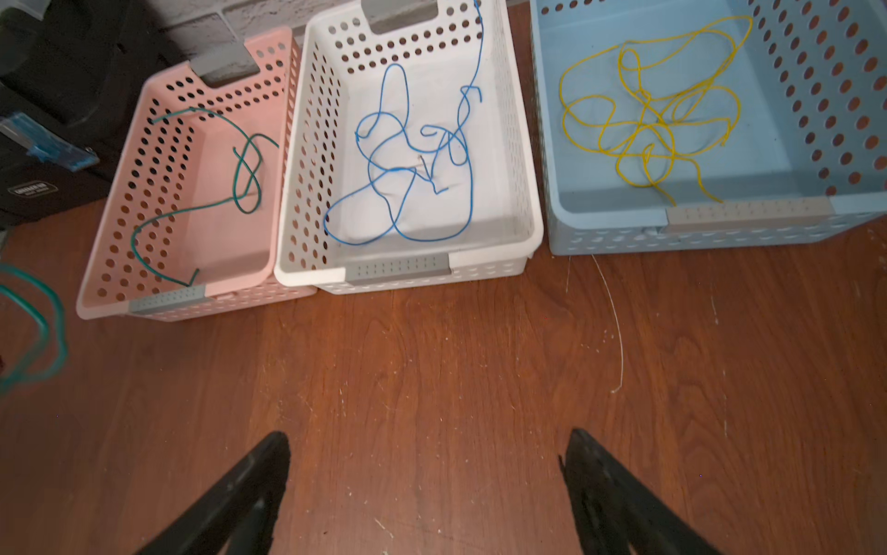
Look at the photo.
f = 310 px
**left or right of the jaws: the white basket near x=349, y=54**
left

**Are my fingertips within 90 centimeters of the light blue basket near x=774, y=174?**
yes

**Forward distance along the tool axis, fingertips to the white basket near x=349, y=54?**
37.1 centimeters

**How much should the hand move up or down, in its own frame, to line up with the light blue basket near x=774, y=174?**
4.0 centimeters up

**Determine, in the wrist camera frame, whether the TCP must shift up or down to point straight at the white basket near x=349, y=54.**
up

